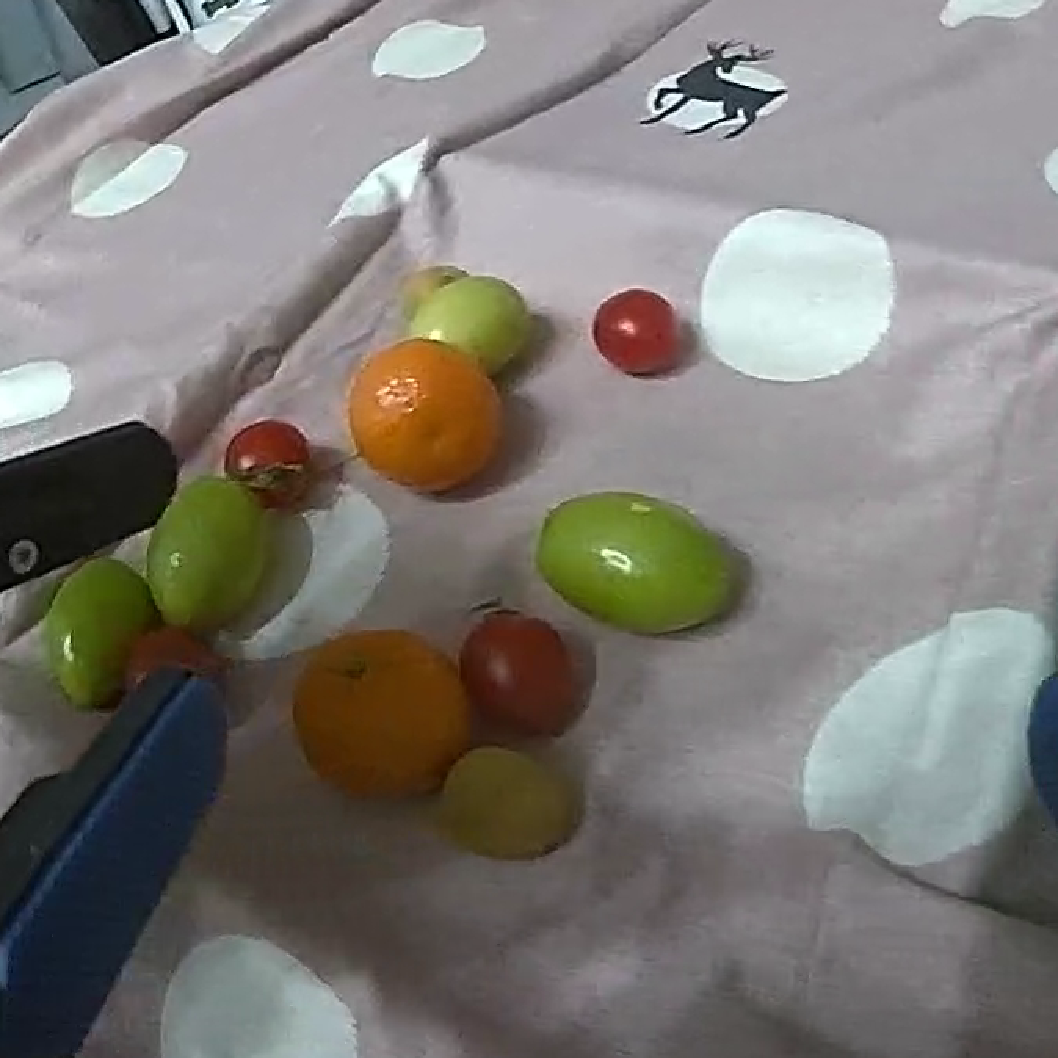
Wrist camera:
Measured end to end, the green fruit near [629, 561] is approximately 2in.
